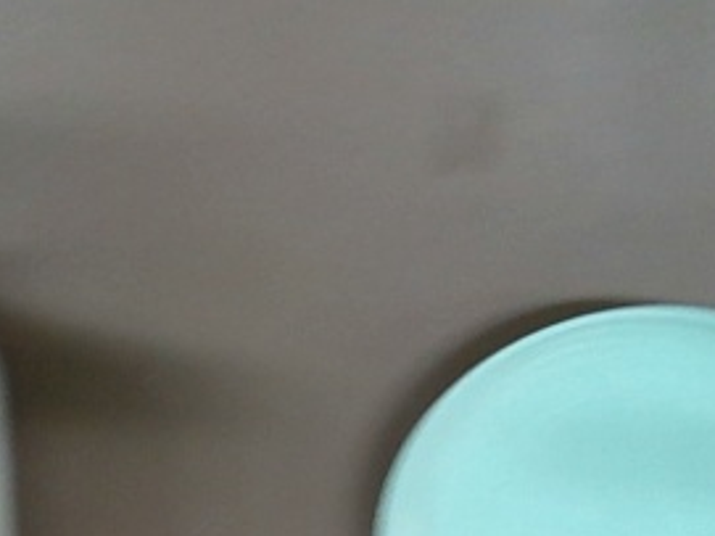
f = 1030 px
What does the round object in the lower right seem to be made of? It seems to be made of smooth plastic or glazed ceramic, though the blur makes it hard to tell which.
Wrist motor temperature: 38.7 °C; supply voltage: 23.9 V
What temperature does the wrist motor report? 38.7 °C
How far is the spot at (178, 489) from me, looking through this camera, in centimetres? Reply in plain English. Estimated at 43.1 centimeters.
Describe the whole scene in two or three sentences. A pale mint-green plate, cut off by the frame, sits in the lower right on a plain grey-brown surface. A soft dark shadow stretches in from the left, where a sliver of something pale shows at the edge. The rest of the surface is mostly empty.
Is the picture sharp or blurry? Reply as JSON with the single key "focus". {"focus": "blurry"}
I need the actual distance from the pale mint-green plate located at (645, 532) to the spot at (375, 484), not the on-screen one. Give it in centimetres. Reply in plain English. The distance is about 11.1 centimeters.
I'd like to know the distance between the spot at (17, 149) and the spot at (178, 489). Give it in centimetres. Reply in plain English. Looks like 15.9 centimeters.
